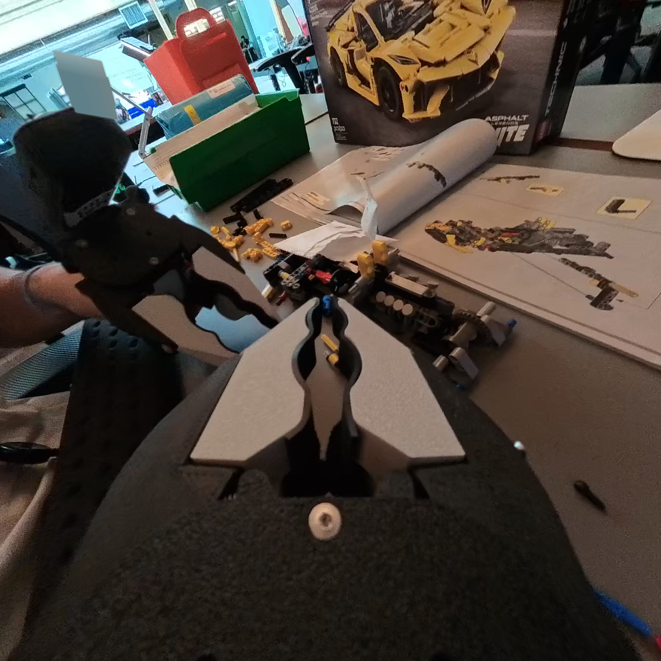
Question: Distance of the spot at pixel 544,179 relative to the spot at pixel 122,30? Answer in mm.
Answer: 6731

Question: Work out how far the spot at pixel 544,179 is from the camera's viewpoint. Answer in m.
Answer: 0.29

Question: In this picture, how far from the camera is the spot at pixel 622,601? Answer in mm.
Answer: 109

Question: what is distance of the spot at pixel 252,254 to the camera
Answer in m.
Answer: 0.36

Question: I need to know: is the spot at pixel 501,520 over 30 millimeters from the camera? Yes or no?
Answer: yes

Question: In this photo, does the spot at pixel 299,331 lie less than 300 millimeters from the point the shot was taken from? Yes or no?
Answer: yes

